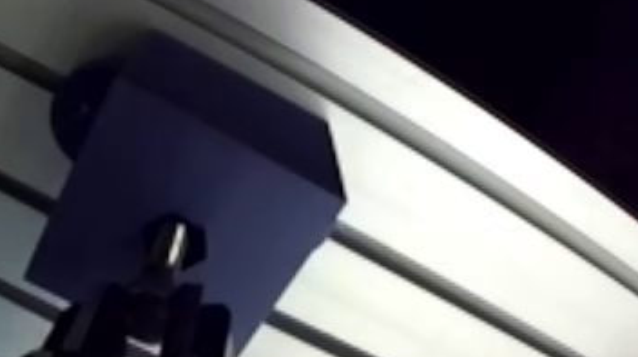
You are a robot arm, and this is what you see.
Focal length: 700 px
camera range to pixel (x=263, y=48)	25.8 cm
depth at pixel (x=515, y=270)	29.8 cm
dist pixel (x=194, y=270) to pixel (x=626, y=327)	22.4 cm
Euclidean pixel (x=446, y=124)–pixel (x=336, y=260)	7.3 cm
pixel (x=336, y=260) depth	28.9 cm
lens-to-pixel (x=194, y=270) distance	20.6 cm
